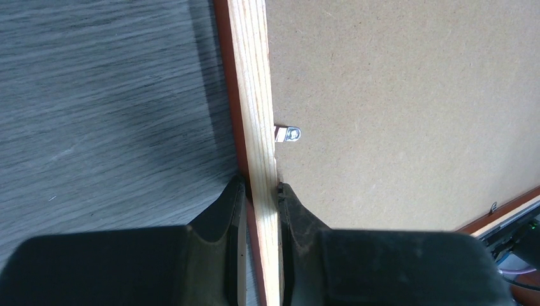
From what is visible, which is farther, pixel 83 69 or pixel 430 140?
pixel 430 140

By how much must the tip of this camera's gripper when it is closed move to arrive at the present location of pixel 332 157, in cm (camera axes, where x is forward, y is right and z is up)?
(1.6, 4.1, 1.6)

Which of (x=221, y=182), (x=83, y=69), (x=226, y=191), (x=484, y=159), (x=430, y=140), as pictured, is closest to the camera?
(x=83, y=69)

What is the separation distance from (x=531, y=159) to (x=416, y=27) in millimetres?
268

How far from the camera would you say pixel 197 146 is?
13.1cm

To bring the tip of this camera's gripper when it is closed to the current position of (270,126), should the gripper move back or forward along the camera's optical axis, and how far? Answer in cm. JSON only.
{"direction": "back", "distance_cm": 2.0}

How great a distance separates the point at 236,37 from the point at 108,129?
0.063 meters

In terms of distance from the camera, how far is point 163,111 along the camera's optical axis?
116mm

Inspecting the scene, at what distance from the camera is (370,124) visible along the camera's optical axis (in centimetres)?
16.6

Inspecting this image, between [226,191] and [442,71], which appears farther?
[442,71]

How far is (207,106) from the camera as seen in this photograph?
0.124 metres

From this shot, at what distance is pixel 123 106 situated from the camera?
4.27 inches

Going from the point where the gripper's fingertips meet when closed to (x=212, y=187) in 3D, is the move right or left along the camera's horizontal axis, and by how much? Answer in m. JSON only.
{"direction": "left", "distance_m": 0.027}

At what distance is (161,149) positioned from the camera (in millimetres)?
124

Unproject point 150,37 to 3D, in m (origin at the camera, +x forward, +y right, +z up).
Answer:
(0.101, -0.044, 0.043)

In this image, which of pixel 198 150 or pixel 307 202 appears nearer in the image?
pixel 198 150

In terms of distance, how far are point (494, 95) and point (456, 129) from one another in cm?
4.2

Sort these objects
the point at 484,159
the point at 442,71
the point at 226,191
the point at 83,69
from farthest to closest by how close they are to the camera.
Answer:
the point at 484,159
the point at 442,71
the point at 226,191
the point at 83,69

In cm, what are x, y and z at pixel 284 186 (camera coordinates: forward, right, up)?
(13.3, 0.7, -1.6)

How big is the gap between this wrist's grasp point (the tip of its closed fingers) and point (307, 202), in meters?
0.039

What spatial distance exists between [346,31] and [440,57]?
77mm

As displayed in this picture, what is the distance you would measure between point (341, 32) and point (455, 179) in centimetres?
19.0

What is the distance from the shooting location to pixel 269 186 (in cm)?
14.3

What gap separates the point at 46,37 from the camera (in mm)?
89

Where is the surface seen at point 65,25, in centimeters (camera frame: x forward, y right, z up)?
(8.9, -6.7, 4.2)

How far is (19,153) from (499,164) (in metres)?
0.364

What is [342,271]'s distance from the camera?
1.26 inches
